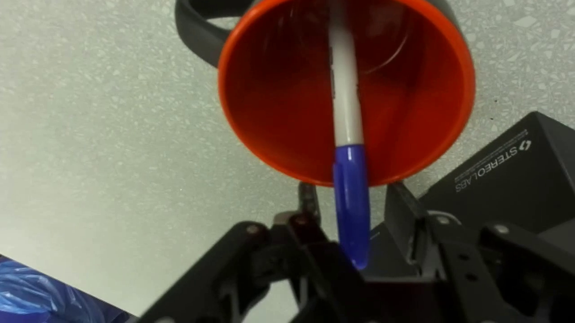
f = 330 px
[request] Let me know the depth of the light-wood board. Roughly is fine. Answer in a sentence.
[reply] No light-wood board in view, so I can't say.
